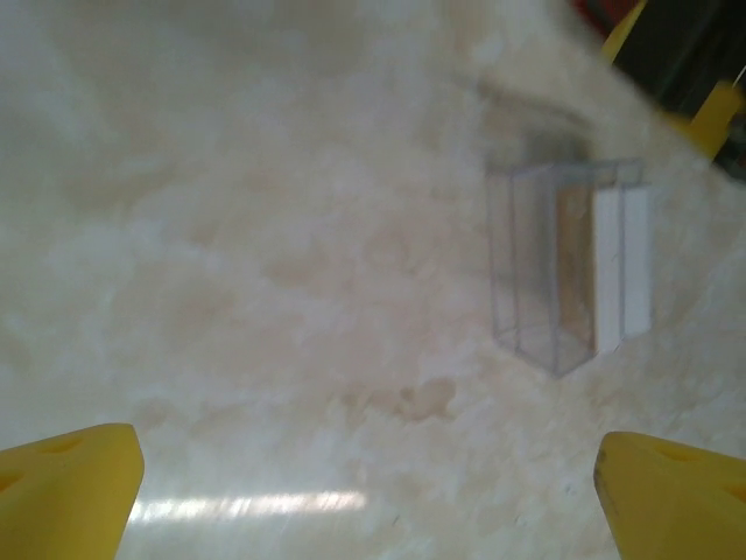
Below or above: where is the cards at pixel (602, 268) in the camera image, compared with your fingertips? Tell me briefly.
The cards at pixel (602, 268) appears above the fingertips in the camera image.

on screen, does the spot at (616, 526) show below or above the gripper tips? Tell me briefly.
The spot at (616, 526) appears below the gripper tips in the 2D image.

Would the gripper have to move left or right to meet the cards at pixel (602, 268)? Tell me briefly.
My answer: right.

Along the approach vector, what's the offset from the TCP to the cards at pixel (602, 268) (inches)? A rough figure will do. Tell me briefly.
6 in more.

